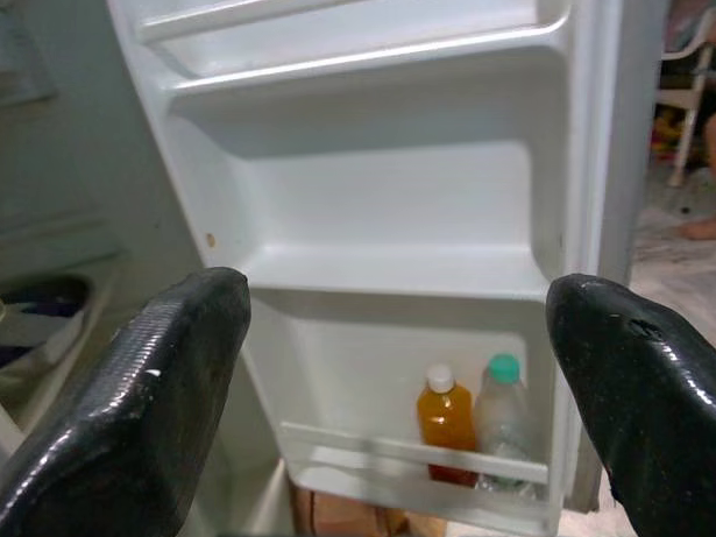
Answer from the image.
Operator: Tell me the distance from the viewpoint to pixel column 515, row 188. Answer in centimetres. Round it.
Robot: 42 centimetres.
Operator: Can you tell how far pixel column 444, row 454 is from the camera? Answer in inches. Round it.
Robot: It's about 22 inches away.
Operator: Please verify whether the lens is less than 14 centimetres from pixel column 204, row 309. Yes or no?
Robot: yes
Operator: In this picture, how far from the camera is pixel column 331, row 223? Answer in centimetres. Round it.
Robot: Depth: 50 centimetres.
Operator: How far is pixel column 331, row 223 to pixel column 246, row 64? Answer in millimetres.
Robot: ~172 millimetres
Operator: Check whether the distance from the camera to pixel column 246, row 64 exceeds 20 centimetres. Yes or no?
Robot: yes
